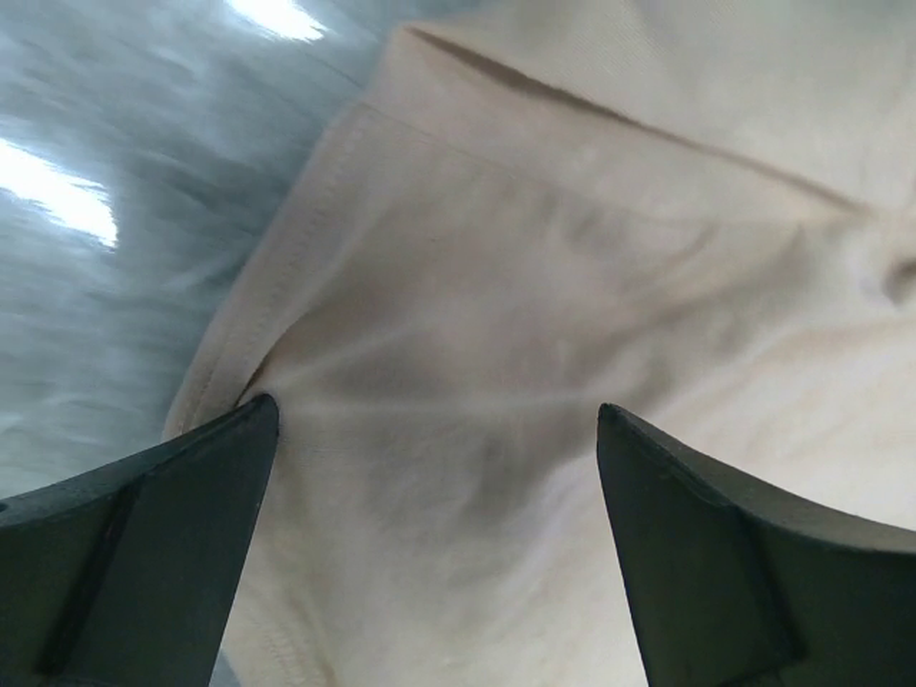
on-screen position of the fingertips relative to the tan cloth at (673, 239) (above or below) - Below.
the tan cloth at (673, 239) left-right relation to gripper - Right.
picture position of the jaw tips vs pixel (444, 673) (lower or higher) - Higher.
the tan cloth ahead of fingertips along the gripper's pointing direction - 2 in.
